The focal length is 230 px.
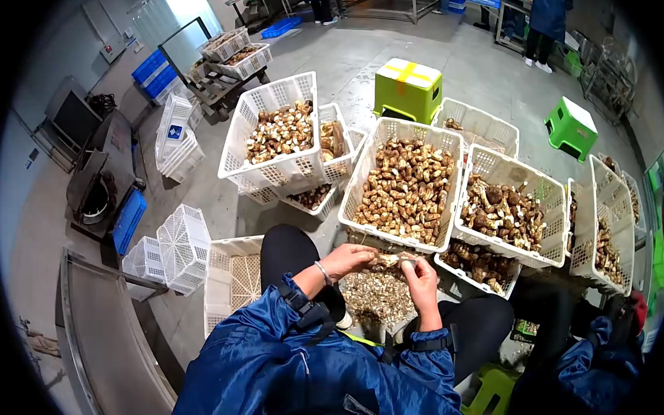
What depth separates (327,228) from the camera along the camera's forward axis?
1.06 metres

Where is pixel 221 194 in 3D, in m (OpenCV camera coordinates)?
(-0.734, -0.083, 1.364)

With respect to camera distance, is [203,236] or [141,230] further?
[141,230]

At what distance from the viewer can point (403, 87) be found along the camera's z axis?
1.07 meters

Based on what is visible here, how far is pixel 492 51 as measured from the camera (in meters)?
1.73

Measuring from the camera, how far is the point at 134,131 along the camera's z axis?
3.64m

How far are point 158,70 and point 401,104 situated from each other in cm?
580.1

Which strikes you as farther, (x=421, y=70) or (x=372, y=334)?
(x=421, y=70)

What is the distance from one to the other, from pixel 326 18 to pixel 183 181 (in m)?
3.62

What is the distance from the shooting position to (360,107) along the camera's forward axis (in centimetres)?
143.3

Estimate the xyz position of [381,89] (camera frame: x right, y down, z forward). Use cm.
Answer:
(29.2, -70.3, 118.4)

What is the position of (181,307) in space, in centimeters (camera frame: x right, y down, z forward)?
(-100.0, 65.3, 112.5)

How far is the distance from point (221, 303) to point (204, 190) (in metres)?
0.89

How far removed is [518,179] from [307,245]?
89.4cm

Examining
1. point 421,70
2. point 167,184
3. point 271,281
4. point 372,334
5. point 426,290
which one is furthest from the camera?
point 167,184

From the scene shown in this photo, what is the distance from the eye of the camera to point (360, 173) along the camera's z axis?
81.0 cm

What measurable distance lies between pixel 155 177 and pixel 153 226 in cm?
72.2

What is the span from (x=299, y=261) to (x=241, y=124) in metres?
0.64

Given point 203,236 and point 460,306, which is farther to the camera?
point 203,236

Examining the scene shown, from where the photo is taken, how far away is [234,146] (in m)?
0.80

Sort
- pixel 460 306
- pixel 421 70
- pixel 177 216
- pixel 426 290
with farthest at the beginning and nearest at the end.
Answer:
pixel 177 216 > pixel 421 70 > pixel 460 306 > pixel 426 290

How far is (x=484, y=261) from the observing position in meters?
0.70

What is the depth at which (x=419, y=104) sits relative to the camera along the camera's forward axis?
1.06 m
